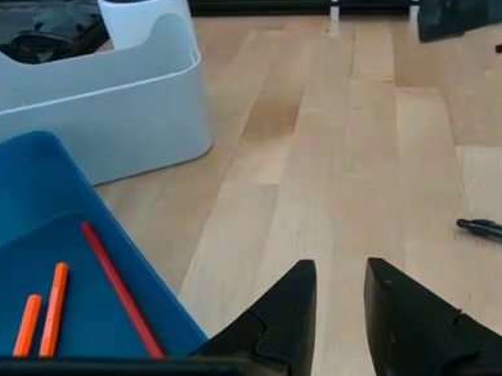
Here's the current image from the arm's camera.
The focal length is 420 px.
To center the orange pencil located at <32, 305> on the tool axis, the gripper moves 17.2 cm left and 8.3 cm down.
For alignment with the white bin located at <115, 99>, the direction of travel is left.
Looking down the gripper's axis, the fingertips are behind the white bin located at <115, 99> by 20.5 cm.
